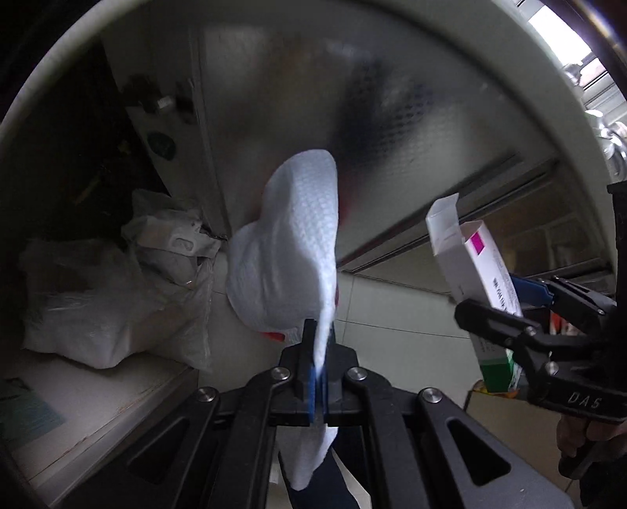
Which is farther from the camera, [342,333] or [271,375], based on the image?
[342,333]

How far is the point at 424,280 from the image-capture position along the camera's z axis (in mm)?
681

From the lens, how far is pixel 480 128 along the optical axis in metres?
0.145

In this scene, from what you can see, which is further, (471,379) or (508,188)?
(471,379)

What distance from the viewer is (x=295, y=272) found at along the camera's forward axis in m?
0.116

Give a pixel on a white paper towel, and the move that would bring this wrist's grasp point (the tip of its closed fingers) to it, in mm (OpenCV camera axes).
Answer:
[290,251], offset (-13, -41, -14)

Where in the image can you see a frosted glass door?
(353, 118)

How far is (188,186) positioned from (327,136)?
25.0 centimetres

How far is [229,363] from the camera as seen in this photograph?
63.2cm

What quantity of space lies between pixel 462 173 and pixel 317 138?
0.162 meters

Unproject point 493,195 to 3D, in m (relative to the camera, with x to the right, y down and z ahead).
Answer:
(0.223, -0.086, 0.234)

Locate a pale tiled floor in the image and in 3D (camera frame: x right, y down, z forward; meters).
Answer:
(392, 305), at (0.269, 0.151, 0.815)

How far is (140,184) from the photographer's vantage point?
0.353 m

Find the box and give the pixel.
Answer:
(476, 270)

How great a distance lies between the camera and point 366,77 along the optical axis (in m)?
0.135

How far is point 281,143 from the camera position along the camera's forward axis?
0.233 meters

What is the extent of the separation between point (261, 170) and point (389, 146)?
165mm

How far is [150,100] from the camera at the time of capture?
0.503ft

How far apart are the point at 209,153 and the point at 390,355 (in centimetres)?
79.7

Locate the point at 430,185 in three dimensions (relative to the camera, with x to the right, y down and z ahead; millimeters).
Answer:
(138, -95, 257)

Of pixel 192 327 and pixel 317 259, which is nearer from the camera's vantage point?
pixel 317 259
